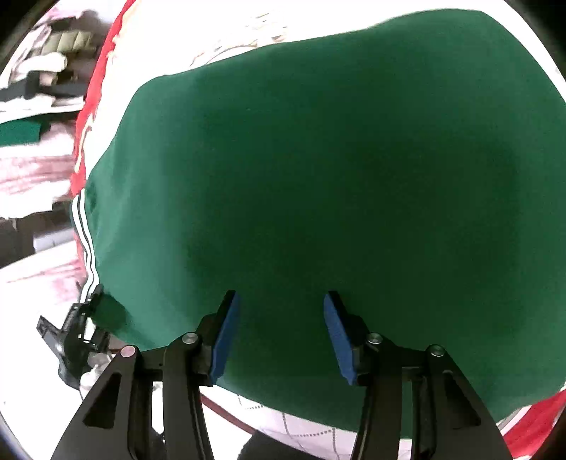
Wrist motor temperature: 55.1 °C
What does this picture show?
A dark green piece of fabric lies spread out in front of a black robotic gripper.

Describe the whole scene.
A large dark green cloth item with white stripes on one edge fills most of the view, lying over a pale patterned fabric with red trim. Black gripper parts reach in from the bottom, and another dark mechanical part is at the lower left. Folded or stacked fabrics in various colours can be seen at the upper left.

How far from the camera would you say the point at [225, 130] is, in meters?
About 0.135 meters.

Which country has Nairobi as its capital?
Nairobi is the capital of Kenya.

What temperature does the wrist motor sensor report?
The wrist motor sensor reports 55.1 °C.

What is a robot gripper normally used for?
Grasping and holding objects

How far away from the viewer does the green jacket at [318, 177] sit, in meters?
About 0.121 meters.

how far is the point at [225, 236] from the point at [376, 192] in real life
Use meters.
About 0.096 meters.

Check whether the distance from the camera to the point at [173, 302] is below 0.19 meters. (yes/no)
Yes.

